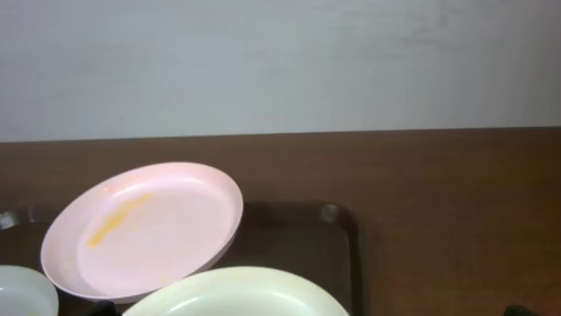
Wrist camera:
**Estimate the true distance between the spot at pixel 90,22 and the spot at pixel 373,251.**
about 51.0 cm

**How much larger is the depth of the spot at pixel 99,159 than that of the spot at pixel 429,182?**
about 14.4 cm

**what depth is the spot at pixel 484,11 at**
about 52.2 cm

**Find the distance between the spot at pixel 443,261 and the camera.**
about 34.1 cm

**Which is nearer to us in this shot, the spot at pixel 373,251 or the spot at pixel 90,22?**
the spot at pixel 373,251

